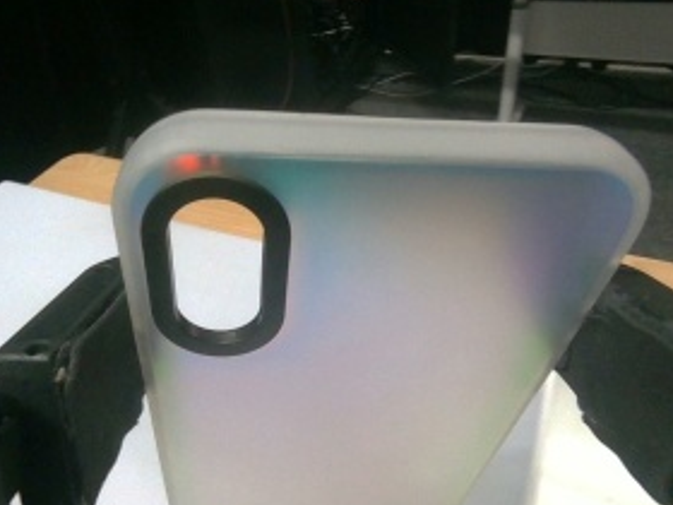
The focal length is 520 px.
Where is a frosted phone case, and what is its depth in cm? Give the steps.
Pixel: (371, 337)
Edge pixels: (135, 327), (578, 327)
Apparent size = 578 - 135 = 443 px
Real size: about 6.4 cm
Distance from the camera = focal length * real size / apparent size = 520 * 6.4 / 443 = 7.5 cm
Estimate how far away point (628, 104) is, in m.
1.72
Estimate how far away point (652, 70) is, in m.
1.83
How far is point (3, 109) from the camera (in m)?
1.25
